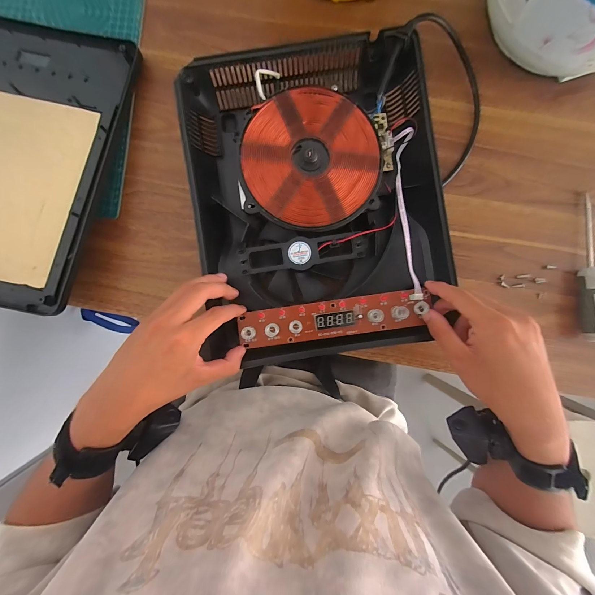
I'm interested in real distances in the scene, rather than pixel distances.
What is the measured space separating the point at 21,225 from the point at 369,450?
46.2 centimetres

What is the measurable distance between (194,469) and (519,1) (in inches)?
23.12

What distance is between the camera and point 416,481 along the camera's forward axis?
306 mm

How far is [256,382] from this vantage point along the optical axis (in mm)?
431

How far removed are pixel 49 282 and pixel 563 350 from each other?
0.637 meters

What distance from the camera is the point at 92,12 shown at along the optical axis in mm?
360

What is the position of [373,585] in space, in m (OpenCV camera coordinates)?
(0.047, 0.177, 0.169)

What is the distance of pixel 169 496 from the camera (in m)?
0.233

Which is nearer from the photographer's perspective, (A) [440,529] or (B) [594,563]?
(A) [440,529]

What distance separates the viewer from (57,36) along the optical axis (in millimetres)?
362

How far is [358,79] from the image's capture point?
337 millimetres

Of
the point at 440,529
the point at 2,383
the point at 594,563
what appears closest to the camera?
the point at 440,529

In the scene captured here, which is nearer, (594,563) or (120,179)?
(120,179)

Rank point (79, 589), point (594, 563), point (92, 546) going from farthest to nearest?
point (594, 563), point (92, 546), point (79, 589)

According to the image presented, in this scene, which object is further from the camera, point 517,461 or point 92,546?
point 517,461

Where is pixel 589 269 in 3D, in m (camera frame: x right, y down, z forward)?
(0.355, -0.034, 0.335)

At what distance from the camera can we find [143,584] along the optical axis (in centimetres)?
17.0

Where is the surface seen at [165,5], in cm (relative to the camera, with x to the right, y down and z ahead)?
(-17.1, -37.7, 35.6)

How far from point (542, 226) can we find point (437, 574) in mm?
393

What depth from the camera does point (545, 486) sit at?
23.7 centimetres

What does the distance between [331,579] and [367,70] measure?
47.7 cm

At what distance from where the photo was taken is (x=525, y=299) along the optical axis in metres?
0.348

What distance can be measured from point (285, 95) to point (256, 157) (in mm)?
78
